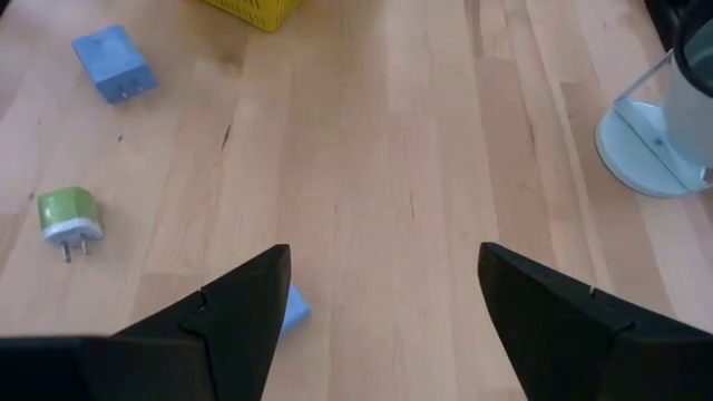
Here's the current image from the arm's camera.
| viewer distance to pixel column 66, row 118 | 0.308m |
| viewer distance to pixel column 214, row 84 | 0.337m |
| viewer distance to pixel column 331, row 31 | 0.379m |
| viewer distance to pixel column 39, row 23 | 0.345m |
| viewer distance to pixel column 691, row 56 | 0.259m |
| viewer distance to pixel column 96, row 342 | 0.037m |
